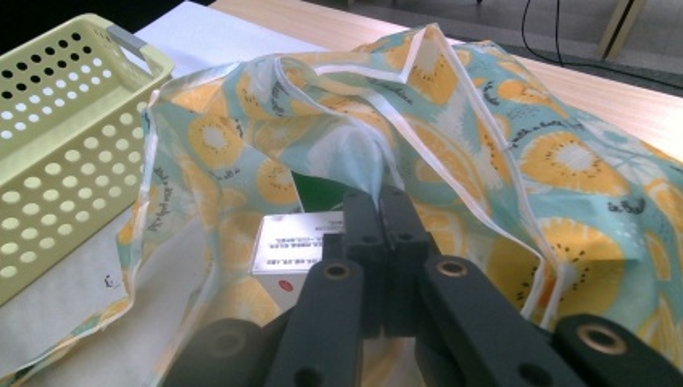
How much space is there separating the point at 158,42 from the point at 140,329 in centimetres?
40.7

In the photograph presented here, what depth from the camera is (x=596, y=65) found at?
120.5 cm

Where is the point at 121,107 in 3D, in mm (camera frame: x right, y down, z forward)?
(-161, -63, 255)

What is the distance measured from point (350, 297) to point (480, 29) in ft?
5.430

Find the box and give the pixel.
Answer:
(293, 245)

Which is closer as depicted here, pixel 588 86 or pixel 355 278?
pixel 355 278

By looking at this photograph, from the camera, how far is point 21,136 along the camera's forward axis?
379 millimetres

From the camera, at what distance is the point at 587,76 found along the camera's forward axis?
32.6 cm

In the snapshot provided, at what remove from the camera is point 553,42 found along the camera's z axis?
1.306 meters

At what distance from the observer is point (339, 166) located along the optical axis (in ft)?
0.437

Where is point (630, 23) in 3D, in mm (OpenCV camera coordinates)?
(941, -550, 1130)

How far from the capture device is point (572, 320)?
0.057 m

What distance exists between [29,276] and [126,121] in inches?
5.62

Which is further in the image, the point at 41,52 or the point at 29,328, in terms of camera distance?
the point at 41,52

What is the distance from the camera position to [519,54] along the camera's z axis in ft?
4.322

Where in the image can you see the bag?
(485, 121)

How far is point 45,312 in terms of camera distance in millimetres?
258

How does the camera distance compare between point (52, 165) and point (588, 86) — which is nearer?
point (52, 165)

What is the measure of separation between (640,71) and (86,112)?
152.6 centimetres
